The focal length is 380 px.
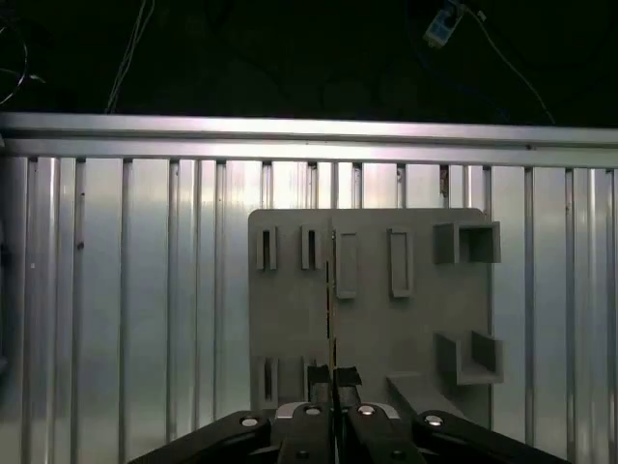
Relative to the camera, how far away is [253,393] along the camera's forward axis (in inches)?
12.90

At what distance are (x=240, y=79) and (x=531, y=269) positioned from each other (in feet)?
3.412

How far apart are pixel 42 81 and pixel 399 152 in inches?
49.02

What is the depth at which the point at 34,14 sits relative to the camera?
114.4 centimetres

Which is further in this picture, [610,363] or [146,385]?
[610,363]

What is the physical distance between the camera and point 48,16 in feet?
3.758

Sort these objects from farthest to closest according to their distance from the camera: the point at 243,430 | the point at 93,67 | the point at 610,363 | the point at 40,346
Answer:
1. the point at 93,67
2. the point at 610,363
3. the point at 40,346
4. the point at 243,430

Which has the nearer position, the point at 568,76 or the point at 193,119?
the point at 193,119

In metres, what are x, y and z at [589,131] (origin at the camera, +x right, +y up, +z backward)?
(0.263, 0.098, -0.354)

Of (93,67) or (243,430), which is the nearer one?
(243,430)

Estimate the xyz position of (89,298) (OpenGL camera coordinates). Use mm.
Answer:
(-188, -53, -324)

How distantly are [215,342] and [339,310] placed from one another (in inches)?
4.34

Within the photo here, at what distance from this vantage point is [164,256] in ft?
1.080

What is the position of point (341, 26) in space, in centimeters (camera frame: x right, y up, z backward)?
(10.1, 65.1, -117.6)

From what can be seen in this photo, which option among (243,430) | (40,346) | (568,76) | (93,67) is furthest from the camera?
(568,76)

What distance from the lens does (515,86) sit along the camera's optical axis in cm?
121.5

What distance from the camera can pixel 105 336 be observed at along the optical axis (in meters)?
0.324

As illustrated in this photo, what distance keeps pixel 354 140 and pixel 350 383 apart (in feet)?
0.817

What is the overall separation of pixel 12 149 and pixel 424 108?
110.9cm

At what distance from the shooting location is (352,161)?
342 millimetres

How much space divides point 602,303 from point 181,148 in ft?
1.339

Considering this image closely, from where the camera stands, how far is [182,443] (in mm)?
95

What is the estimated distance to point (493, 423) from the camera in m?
0.340
